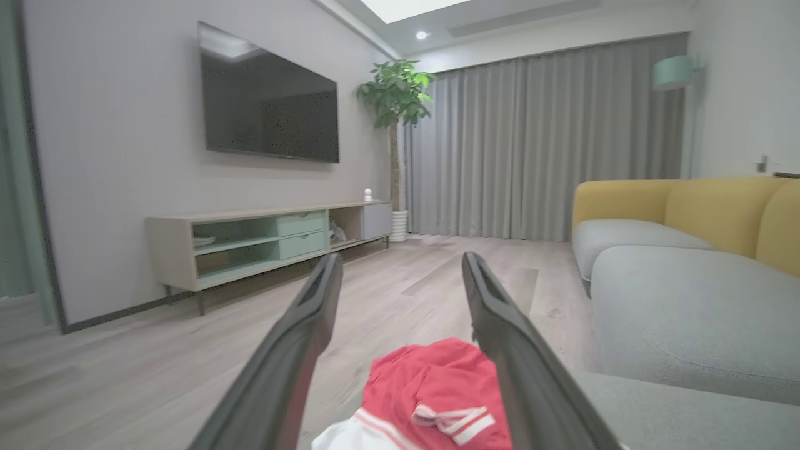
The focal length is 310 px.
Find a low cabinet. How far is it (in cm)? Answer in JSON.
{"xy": [263, 237], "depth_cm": 195.4}
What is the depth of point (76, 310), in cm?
136.5
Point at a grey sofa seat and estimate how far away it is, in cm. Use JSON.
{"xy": [687, 412], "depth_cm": 33.1}
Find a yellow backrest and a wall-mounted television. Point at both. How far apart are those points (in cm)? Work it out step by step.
Yellow backrest: at (687, 207), depth ≈ 187.6 cm
Wall-mounted television: at (269, 113), depth ≈ 211.7 cm
Gap across the image ≈ 282.7 cm
Depth gap = 211.7 - 187.6 = 24.1 cm
Straight-line distance = √(gap across the image² + depth gap²) = √(282.7² + 24.1²) = 283.7 cm
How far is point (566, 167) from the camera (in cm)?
332.8
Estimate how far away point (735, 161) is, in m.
1.931
